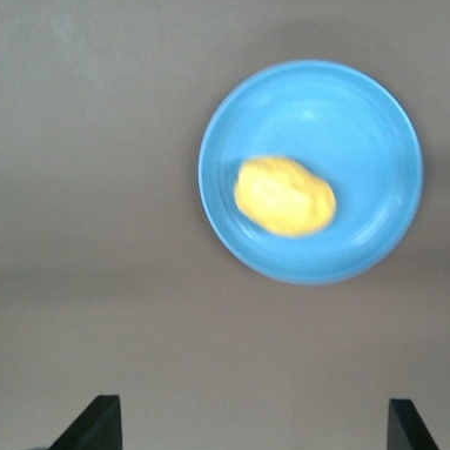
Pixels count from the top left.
The wider of the yellow potato and the blue plate at pixel (315, 113) in real life is the blue plate.
The way the blue plate at pixel (315, 113) must go, vertically in the frame, to land at the yellow potato is down.
